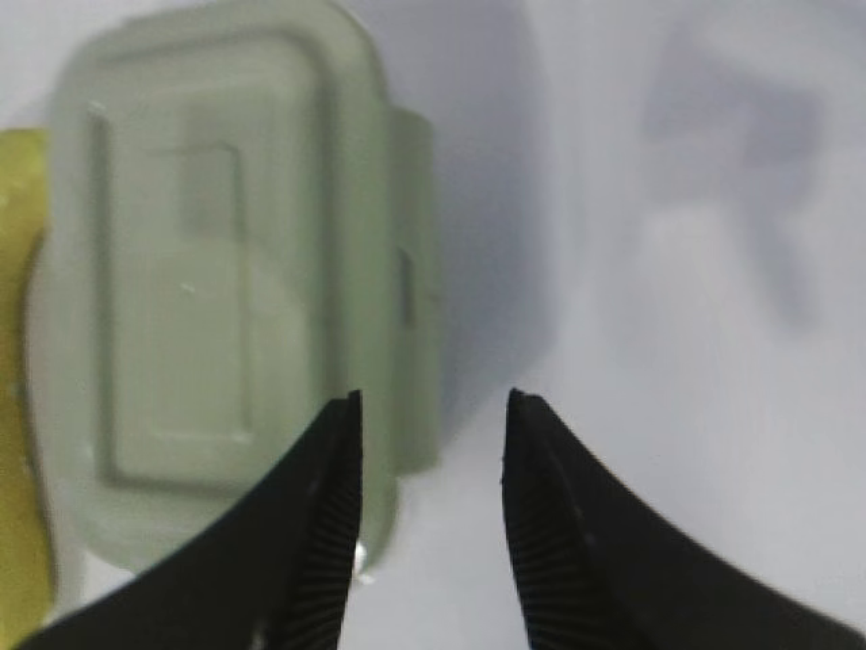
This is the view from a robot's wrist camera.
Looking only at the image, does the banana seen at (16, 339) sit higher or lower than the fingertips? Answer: higher
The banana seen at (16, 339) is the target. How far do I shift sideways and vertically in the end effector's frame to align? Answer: left by 155 millimeters, down by 46 millimeters
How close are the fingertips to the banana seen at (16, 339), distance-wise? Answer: 208 millimeters
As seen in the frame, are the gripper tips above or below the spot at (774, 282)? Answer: below
